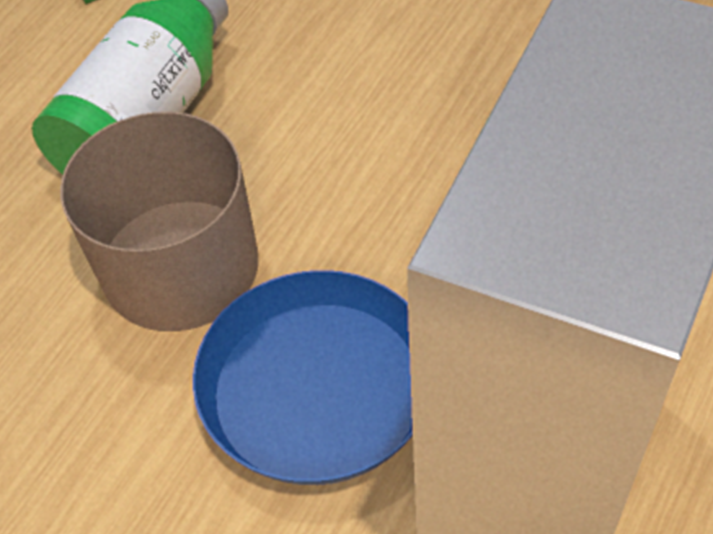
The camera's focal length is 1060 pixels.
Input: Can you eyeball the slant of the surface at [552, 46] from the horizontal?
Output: ~0°
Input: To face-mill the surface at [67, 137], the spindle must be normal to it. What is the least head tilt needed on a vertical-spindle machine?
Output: ~90°
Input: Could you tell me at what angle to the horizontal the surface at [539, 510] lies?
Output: ~90°
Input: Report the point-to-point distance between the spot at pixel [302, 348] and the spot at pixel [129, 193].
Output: ~11.9 cm
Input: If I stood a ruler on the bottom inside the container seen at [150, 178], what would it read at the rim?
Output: ~6.1 cm
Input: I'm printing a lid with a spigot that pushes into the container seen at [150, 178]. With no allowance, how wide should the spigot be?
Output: ~7.8 cm
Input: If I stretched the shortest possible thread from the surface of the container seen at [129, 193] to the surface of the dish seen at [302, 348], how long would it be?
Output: ~0.9 cm
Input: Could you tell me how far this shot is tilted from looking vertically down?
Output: ~37°
